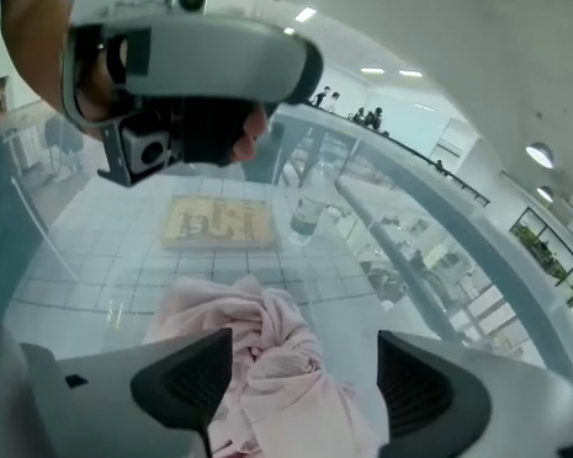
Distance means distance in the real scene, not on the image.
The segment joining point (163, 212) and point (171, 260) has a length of 15.9 centimetres.
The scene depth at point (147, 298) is 26.6 centimetres.
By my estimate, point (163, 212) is 42.2 centimetres from the camera.
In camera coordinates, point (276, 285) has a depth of 35.1 centimetres.
